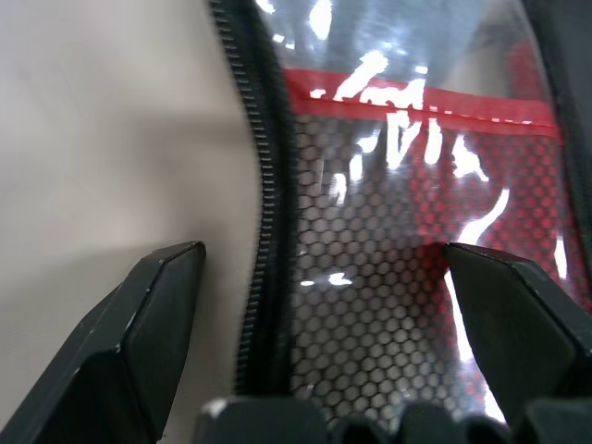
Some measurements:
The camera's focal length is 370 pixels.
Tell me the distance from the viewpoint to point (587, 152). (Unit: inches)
4.8 in
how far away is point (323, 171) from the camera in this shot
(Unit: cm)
9.7 cm
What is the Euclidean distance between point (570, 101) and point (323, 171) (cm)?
9.8 cm
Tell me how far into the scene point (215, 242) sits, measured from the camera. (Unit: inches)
3.8 in
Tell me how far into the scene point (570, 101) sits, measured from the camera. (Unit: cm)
12.6 cm
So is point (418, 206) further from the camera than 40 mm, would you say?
Yes
